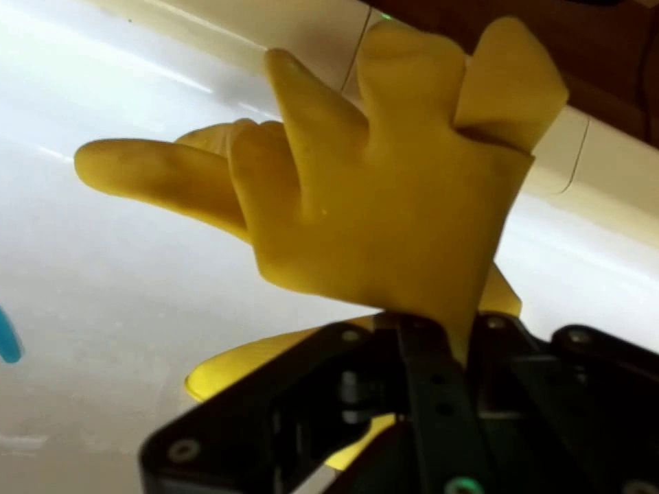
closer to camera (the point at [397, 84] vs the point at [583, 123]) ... point at [397, 84]
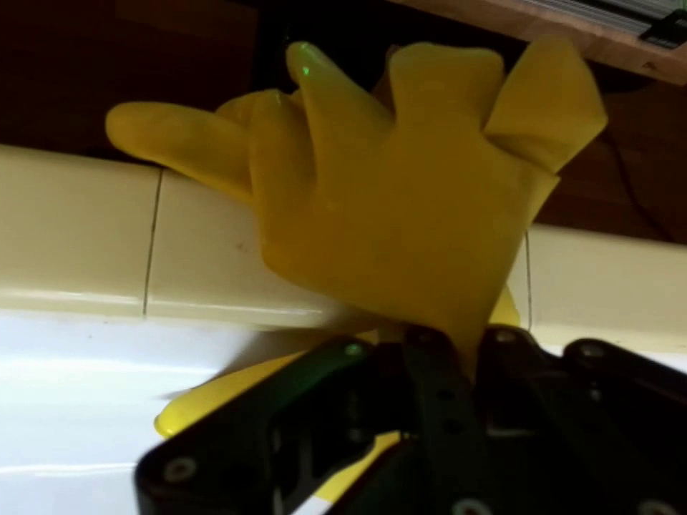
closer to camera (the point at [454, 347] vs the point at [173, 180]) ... point at [454, 347]
